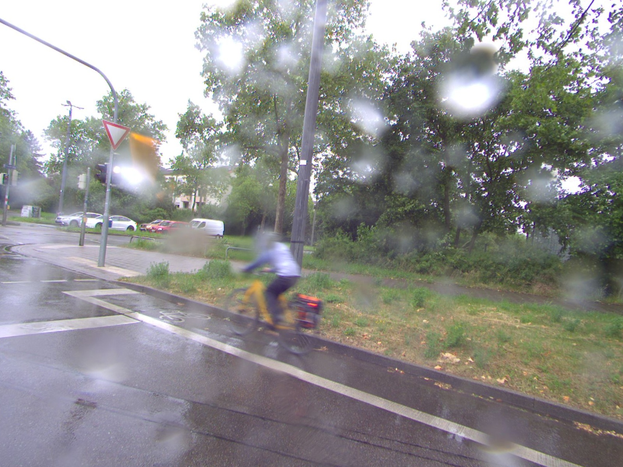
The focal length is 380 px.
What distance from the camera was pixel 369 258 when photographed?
1814 cm

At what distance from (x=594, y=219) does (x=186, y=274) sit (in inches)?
511

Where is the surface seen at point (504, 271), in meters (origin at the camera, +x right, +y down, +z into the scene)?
(6.83, 1.31, 13.53)

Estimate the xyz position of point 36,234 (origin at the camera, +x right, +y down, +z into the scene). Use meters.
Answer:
(-14.09, 0.05, 19.75)

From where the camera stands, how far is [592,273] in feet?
48.1

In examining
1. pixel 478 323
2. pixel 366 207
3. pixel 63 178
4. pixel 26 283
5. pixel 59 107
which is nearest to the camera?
pixel 478 323

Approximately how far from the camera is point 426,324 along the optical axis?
261 inches

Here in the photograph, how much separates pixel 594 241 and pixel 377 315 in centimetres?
993

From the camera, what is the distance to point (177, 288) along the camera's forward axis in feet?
27.7

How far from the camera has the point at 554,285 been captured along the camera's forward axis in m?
13.1

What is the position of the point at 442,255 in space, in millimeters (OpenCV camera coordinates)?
(5239, 864, 15350)

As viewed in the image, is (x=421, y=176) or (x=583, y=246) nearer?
(x=583, y=246)

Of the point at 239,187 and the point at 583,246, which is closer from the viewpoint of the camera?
the point at 583,246

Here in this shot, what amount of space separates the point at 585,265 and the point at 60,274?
1599 cm

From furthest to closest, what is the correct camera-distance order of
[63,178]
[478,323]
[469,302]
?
[63,178] > [469,302] > [478,323]

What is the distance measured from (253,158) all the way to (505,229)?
40.6 feet

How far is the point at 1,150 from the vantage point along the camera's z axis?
139 ft

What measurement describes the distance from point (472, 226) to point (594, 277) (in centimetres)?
551

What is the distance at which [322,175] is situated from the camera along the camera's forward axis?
30.5 m

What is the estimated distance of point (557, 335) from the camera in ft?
21.1

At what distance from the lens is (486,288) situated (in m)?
13.2

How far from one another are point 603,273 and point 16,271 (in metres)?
18.2
